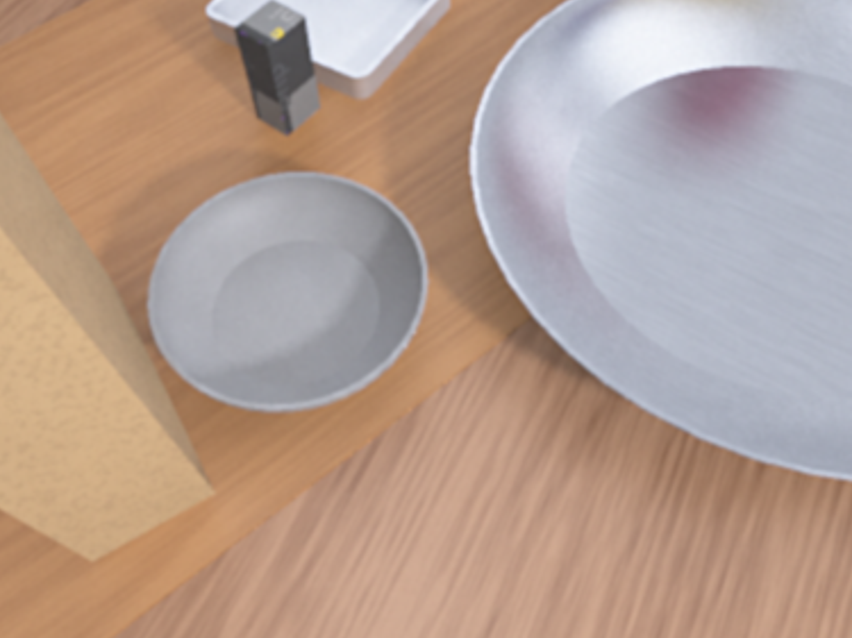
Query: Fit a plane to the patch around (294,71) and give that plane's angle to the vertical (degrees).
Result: Approx. 0°
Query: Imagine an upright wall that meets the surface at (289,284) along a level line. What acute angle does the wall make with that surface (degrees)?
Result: Approx. 90°
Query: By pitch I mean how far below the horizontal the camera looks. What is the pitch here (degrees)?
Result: Approx. 60°
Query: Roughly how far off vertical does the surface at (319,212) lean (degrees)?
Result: Approx. 47°
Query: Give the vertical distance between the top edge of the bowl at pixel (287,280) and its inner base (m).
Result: Approx. 0.021 m
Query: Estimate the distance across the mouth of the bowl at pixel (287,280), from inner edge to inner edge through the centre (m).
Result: Approx. 0.105 m
